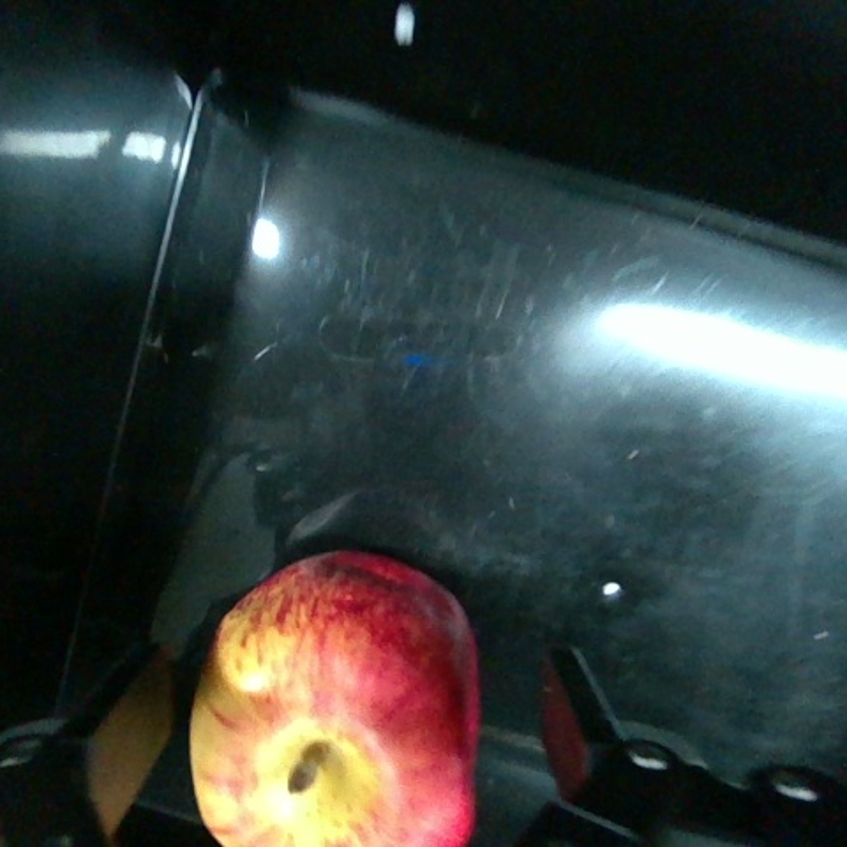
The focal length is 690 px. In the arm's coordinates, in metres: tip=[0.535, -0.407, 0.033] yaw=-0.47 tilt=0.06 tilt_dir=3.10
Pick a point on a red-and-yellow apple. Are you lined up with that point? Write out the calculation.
Red-and-yellow apple: pixel (337, 704)
Where the gripper would land: (354, 689)
Offset right in the picture ~ 0.002 m
Offset up in the picture ~ 0.017 m (as if seen from straight overhead; perspective puts the point's pixel below the landing spot)
Picture right, in the arm's axes = (cos(yaw), sin(yaw)) = (cos(-0.47), sin(-0.47)) = (0.892, -0.453)
Picture up, in the arm's axes = (-sin(yaw), cos(yaw)) = (0.453, 0.892)
Move = offset right * picture right + offset up * picture up = 0.002 * (0.892, -0.453) + 0.017 * (0.453, 0.892) = (0.009, 0.014) m
Target = tip + move = (0.535, -0.407) + (0.009, 0.014) = (0.544, -0.393) m
Length of the move = sqrt(0.009**2 + 0.014**2) = 0.017 m
Lined up (within 0.02 m)? 0.017 < 0.02, so yes
